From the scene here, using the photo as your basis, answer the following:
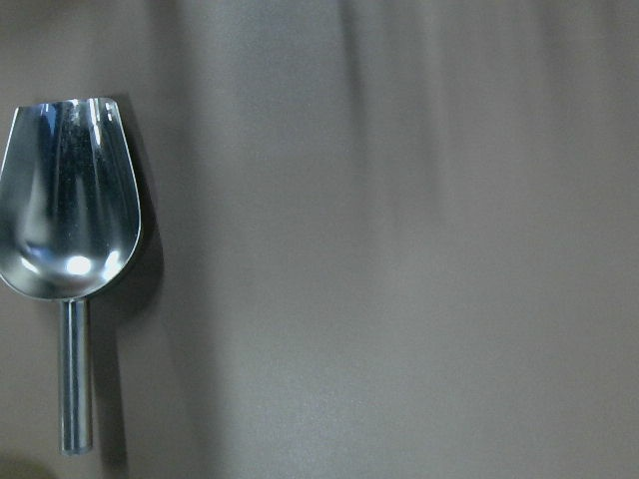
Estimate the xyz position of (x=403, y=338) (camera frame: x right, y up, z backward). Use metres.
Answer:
(0.062, -0.075, -0.343)

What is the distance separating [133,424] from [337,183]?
23.1 cm

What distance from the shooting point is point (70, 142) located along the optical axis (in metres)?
0.316

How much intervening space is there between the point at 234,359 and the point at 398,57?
25.5 cm

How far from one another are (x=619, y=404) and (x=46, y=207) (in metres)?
0.437

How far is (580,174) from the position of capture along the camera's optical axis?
0.349 meters

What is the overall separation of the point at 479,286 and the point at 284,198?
160 mm

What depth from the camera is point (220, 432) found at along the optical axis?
1.108ft

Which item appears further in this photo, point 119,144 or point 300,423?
point 300,423

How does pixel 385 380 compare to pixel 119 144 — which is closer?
pixel 119 144

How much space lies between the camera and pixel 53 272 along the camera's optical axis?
29.6 centimetres

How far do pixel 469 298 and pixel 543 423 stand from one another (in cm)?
11.0

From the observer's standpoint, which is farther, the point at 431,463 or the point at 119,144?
the point at 431,463

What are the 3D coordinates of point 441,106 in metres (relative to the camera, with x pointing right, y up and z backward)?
(0.090, 0.099, -0.345)

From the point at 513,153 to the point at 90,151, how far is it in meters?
0.305

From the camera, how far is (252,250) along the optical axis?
0.339m

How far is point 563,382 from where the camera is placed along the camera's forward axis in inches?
13.69

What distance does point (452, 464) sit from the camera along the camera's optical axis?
0.344 metres

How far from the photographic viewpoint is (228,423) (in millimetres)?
338

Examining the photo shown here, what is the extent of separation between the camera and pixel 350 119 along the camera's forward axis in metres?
0.342

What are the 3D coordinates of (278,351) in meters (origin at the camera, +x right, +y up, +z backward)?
(-0.031, -0.084, -0.340)
